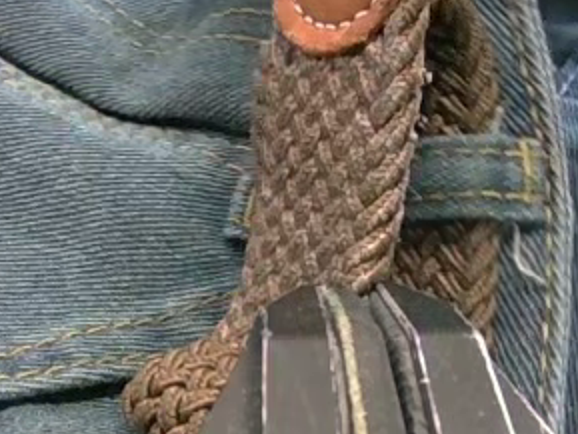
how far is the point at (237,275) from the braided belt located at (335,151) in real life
Roughly 27 mm

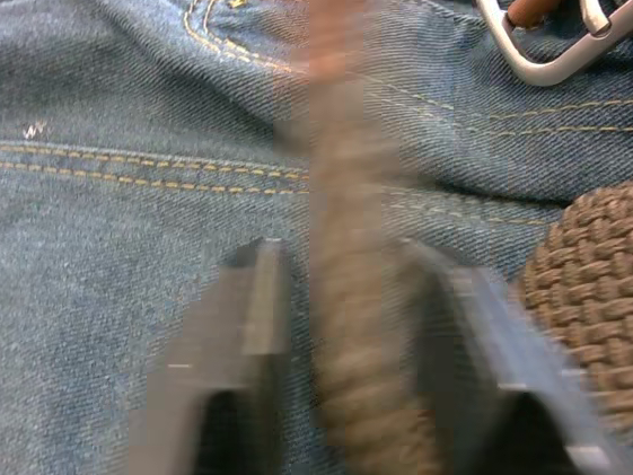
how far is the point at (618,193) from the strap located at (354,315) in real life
Roughly 58 mm

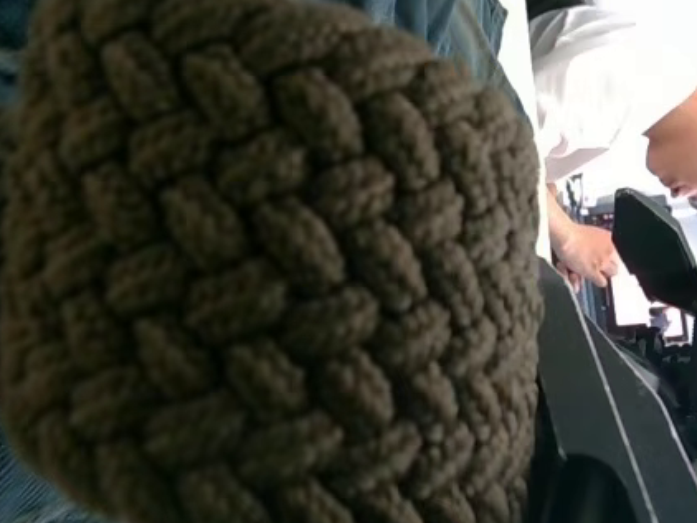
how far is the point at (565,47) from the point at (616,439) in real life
Roughly 924 mm

